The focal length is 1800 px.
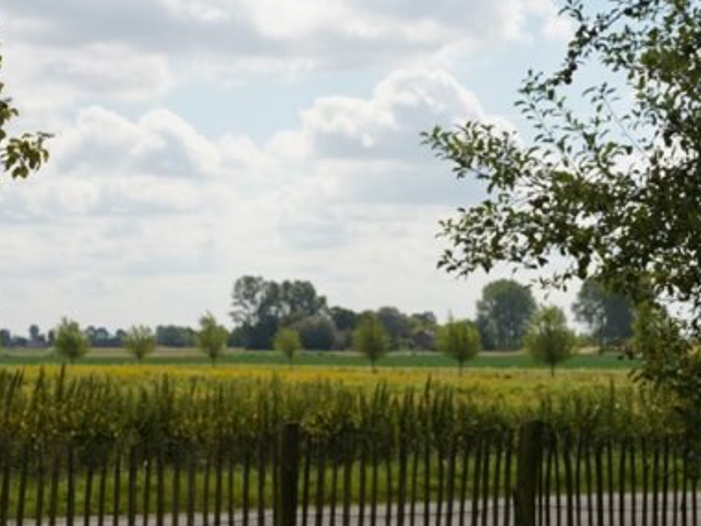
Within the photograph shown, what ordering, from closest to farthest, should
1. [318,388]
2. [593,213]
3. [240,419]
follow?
[593,213] < [240,419] < [318,388]

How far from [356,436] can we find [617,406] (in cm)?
1399

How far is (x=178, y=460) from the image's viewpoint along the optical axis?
1475 cm

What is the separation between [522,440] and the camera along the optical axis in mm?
15396

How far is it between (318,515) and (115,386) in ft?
40.2

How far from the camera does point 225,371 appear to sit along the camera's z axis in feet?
148

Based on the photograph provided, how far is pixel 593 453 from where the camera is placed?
54.4ft

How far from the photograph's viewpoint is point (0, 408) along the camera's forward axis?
69.1 feet

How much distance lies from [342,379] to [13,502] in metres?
18.7

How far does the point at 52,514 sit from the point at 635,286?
178 inches

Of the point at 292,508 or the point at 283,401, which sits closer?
the point at 292,508

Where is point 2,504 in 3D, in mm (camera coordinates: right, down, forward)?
(-2495, 1737, 13022)

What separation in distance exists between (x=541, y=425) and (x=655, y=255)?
340cm

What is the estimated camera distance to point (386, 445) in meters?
15.5

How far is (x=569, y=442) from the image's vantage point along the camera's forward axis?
1598 cm

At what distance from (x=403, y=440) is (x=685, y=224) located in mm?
4326

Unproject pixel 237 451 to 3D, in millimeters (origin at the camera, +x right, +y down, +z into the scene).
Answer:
(-936, 1554, 14898)

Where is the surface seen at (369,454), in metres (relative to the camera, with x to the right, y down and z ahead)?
(0.17, 1.68, 15.80)

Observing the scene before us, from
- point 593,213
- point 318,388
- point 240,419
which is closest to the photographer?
point 593,213

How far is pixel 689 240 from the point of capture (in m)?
11.9

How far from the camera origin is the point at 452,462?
15.4 meters
